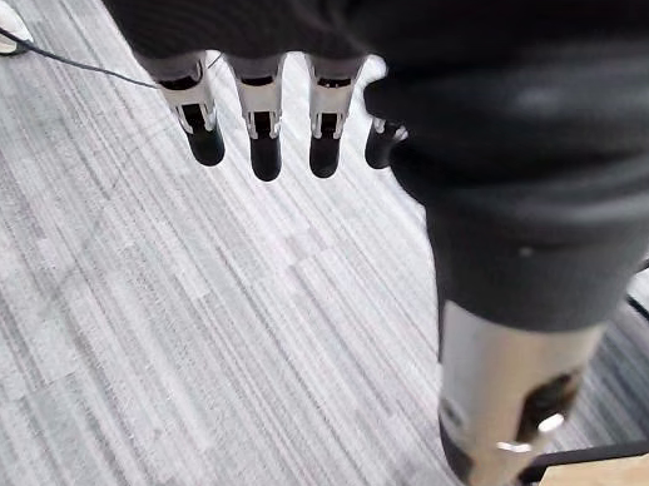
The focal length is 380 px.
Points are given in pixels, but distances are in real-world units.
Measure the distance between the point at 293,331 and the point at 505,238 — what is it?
0.724 m

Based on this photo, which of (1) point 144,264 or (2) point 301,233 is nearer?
(1) point 144,264

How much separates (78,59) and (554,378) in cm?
108.2

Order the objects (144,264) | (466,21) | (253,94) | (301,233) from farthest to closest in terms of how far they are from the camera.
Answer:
(301,233) → (144,264) → (253,94) → (466,21)

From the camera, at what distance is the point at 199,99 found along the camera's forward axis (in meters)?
0.126

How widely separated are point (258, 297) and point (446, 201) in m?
0.722

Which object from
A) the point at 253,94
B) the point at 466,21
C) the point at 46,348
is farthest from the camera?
the point at 46,348

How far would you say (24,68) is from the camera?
78.9 centimetres

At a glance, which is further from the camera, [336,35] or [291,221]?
[291,221]

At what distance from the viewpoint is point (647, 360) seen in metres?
1.219

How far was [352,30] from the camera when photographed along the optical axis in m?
0.062

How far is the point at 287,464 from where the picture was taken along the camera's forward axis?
631 millimetres

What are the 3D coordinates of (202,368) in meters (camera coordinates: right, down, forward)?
(-0.213, 0.219, 0.640)

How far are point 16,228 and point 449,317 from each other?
78.2 centimetres

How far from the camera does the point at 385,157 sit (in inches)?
6.19

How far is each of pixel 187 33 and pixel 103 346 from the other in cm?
64.3

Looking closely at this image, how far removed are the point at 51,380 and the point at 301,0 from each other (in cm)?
66.1

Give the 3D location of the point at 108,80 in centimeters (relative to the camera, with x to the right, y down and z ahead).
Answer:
(-49.6, -37.1, 86.4)

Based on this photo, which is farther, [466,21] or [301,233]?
[301,233]

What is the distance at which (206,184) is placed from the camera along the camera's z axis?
84.2 cm

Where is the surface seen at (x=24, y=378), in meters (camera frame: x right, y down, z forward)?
(-0.434, 0.196, 0.519)

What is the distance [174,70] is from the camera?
4.05 inches

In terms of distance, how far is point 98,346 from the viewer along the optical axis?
58.6cm
